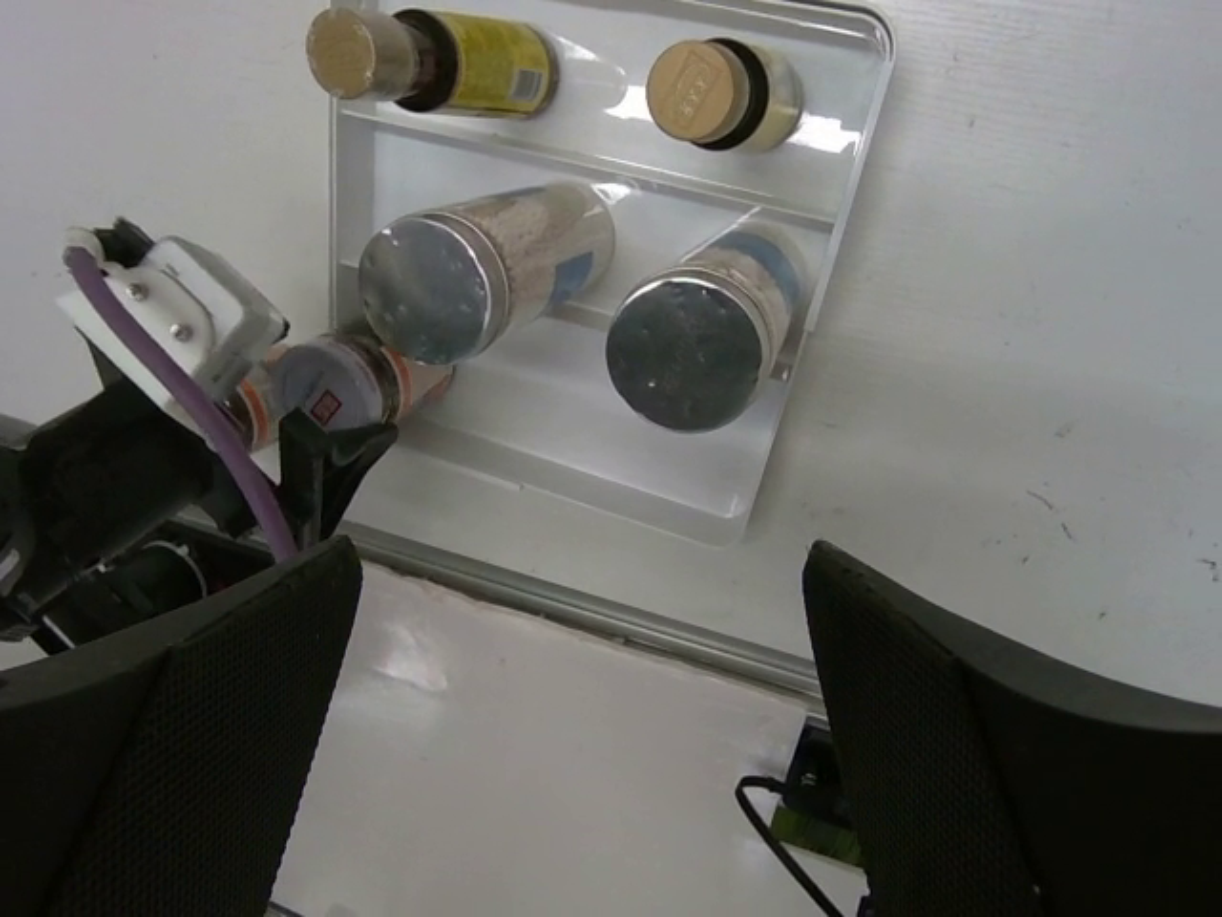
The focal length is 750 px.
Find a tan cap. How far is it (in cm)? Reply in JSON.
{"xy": [697, 90], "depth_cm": 22.5}
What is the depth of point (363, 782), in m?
0.669
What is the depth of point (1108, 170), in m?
0.327
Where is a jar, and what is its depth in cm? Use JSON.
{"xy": [455, 276], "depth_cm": 27.5}
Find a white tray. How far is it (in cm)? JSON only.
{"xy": [531, 415], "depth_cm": 46.4}
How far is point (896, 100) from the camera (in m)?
0.342
